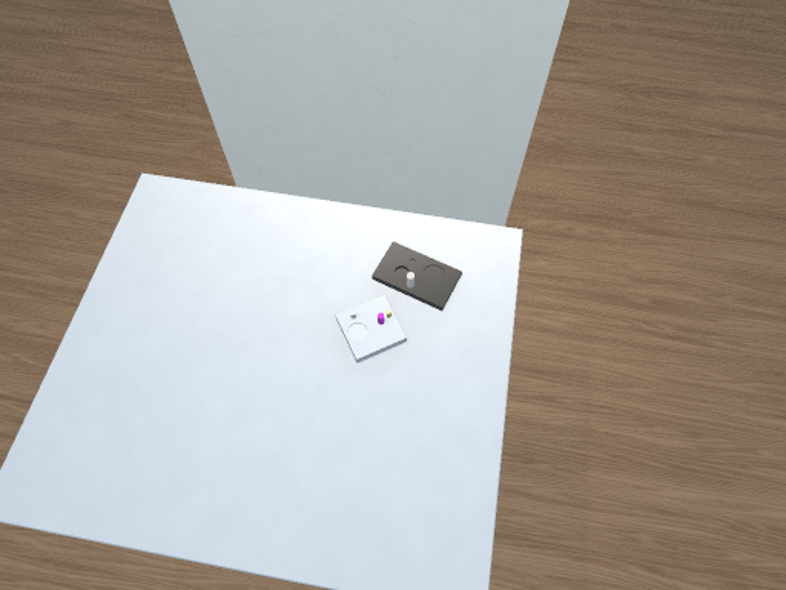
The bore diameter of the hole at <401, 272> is 30 mm.
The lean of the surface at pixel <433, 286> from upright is 84°.
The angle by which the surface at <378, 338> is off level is 1°.
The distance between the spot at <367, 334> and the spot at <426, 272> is 178 mm.
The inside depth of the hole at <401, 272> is 10 mm.
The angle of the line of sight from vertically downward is 28°.
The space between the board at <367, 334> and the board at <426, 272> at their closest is 29 mm.
